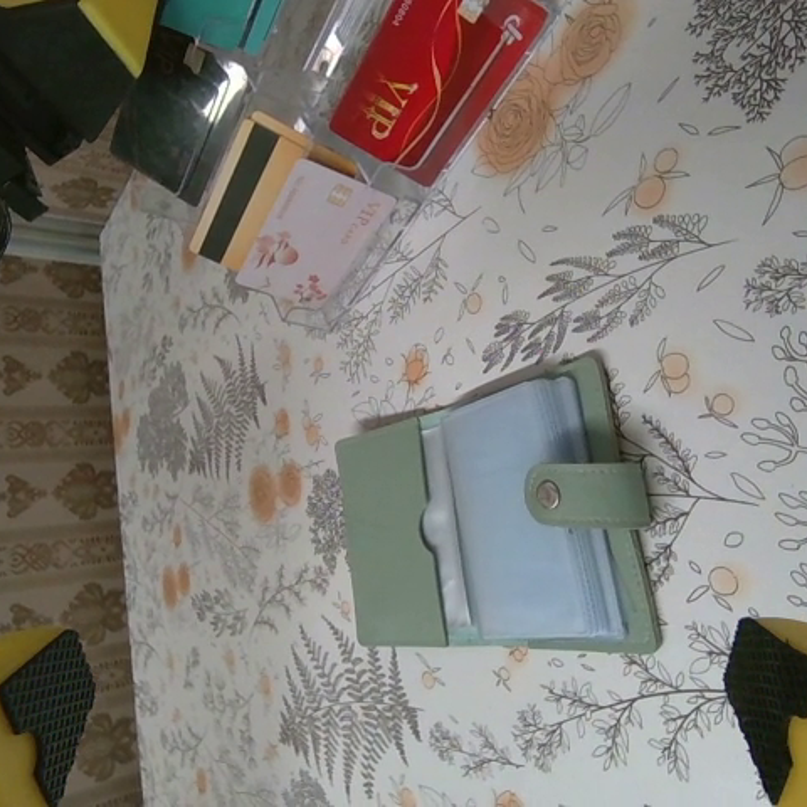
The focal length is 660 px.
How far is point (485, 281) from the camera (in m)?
0.284
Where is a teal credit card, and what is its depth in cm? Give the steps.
Position in the image: (224, 24)
Endpoints: (170, 27), (271, 27)
Apparent size = 271 − 170 = 101 px
Physical size ≈ 4.6 cm
Depth = focal length × physical size ÷ apparent size = 660 × 4.6 ÷ 101 = 30.1 cm
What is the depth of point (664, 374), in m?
0.218
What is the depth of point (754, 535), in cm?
19.5
